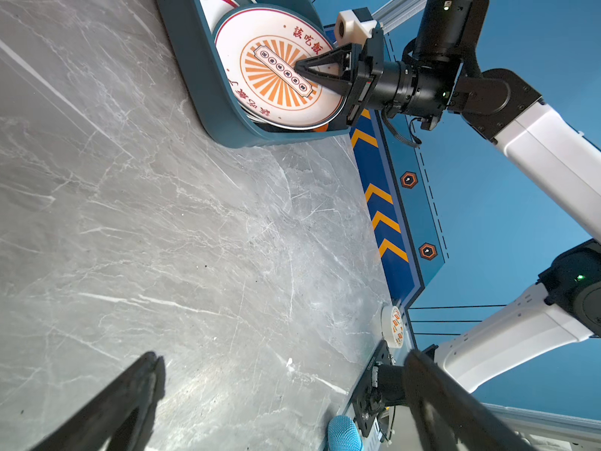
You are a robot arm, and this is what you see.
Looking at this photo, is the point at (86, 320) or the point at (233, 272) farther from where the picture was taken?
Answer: The point at (233, 272) is more distant.
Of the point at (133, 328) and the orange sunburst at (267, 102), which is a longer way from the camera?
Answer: The orange sunburst at (267, 102) lies farther out.
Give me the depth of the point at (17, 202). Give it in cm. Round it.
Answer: Looks like 15 centimeters.
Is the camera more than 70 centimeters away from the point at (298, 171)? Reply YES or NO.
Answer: NO
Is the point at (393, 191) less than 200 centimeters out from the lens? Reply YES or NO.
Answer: YES
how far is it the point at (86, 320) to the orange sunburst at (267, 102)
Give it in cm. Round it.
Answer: Somewhere around 27 centimeters.
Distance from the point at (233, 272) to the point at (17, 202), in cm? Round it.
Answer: I get 19 centimeters.
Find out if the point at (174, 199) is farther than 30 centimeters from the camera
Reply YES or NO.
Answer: NO
